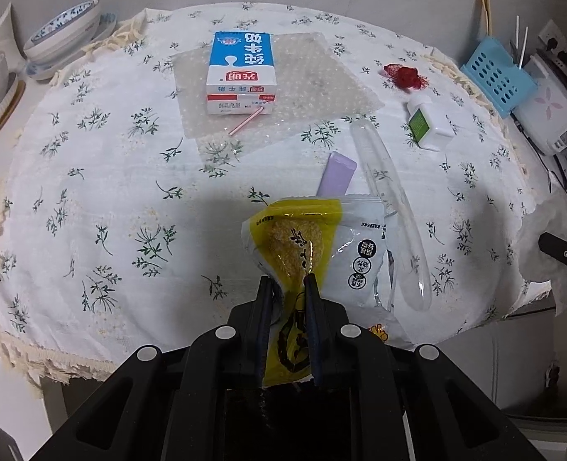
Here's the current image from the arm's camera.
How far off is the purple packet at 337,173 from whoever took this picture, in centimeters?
22.8
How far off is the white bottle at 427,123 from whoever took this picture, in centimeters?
24.4
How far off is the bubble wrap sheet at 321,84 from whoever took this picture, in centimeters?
27.7
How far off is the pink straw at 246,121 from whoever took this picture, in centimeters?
23.1
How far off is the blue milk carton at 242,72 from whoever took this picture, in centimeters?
20.2
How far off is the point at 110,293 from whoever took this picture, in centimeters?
16.7
